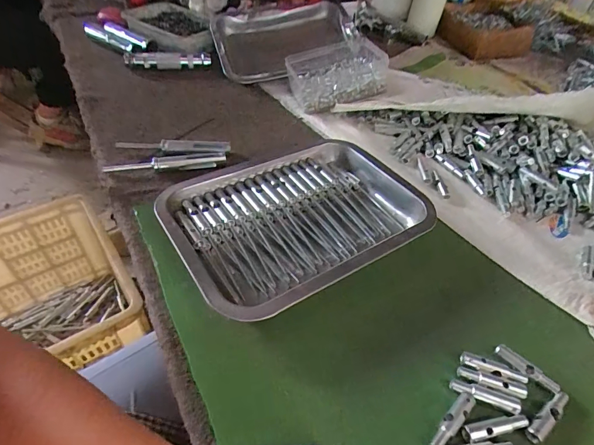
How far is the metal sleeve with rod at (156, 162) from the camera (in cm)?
46.9
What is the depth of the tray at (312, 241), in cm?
39.7
